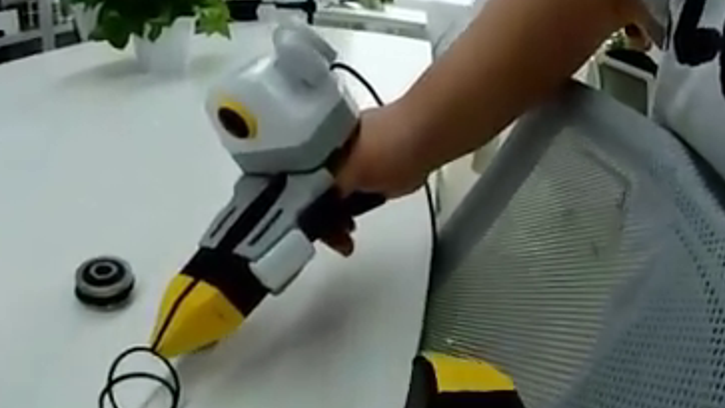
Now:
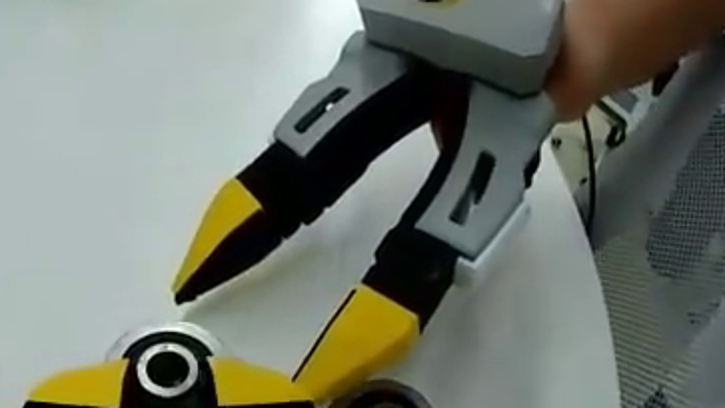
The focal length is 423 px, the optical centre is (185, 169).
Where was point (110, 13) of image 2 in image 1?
[129, 111]
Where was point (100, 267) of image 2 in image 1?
[90, 245]
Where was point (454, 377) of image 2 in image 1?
[264, 308]
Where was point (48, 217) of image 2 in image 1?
[68, 223]
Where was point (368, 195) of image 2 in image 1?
hidden
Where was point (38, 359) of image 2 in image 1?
[51, 278]
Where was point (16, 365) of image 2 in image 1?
[40, 279]
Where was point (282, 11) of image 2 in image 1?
hidden
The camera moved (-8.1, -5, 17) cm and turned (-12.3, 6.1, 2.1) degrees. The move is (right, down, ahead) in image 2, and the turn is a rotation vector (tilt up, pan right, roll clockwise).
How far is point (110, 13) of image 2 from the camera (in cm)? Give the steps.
Match in image 1: (129, 111)
Lens distortion: too large to triangulate
Estimated depth ≈ 46.7 cm
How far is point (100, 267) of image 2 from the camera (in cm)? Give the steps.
Match in image 1: (90, 245)
Lens distortion: small
Without the rotation = (90, 245) rotated by (12.3, -6.1, -2.1) degrees = (44, 159)
Shift in y = 159 - 267 = -108 px
Pixels from centre = 159 - 169 = -10 px
Depth = (focal length · move down - pixels from centre · move ahead) / shift = (423 · (-5) - (-10) · 17) / (-108) = (-2115 - (-170)) / (-108) = -1945 / (-108) = 18.0 cm
